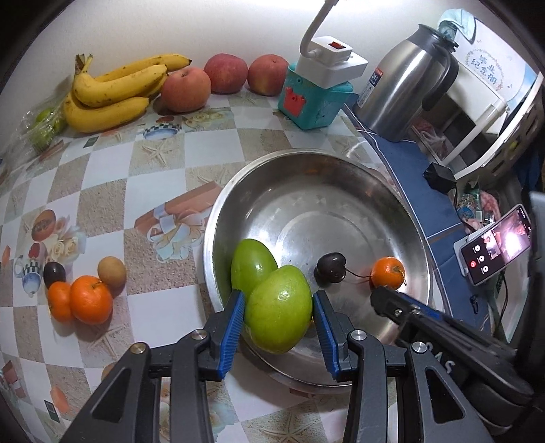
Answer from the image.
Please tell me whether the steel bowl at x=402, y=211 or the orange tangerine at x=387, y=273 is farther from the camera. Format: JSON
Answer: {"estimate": "steel bowl"}
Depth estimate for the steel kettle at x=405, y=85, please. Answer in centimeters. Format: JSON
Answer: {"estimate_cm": 24.3}
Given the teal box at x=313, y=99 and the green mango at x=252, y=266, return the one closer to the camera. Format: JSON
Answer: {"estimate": "green mango"}
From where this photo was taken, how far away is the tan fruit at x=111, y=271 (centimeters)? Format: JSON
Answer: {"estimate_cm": 12.4}
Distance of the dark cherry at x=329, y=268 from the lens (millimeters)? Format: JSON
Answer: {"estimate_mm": 174}
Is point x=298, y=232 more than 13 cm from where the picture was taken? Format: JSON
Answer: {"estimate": true}
